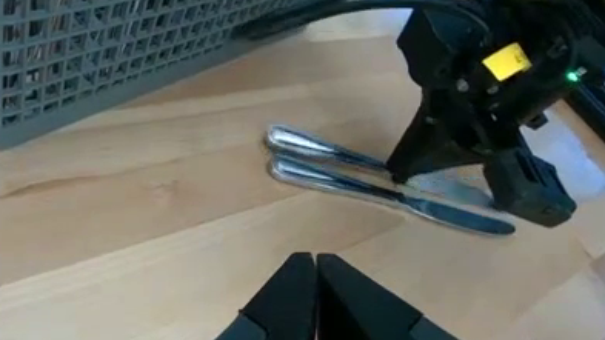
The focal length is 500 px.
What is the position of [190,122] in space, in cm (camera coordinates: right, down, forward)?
(-7.7, -3.2, 33.5)

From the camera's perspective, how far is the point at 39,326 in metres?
0.21

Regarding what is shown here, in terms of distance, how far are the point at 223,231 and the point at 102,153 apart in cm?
8.7

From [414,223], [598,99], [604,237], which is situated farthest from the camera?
[598,99]

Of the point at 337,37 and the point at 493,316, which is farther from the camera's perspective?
the point at 337,37

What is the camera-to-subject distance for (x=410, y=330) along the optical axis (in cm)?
7.1

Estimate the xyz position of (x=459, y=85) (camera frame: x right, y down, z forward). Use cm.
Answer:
(9.0, -4.9, 30.3)

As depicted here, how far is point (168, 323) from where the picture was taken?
24.4cm

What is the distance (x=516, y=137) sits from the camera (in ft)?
1.07

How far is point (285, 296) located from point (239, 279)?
20.3cm

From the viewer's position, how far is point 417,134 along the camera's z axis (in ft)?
1.20

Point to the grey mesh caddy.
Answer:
[110, 2]

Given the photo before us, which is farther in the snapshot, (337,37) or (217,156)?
(337,37)

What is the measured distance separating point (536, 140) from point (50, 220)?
1.537 feet

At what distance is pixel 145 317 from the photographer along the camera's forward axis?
24.1cm

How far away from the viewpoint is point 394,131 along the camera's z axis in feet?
1.42

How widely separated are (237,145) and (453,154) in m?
0.14

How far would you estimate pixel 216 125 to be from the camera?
0.34m
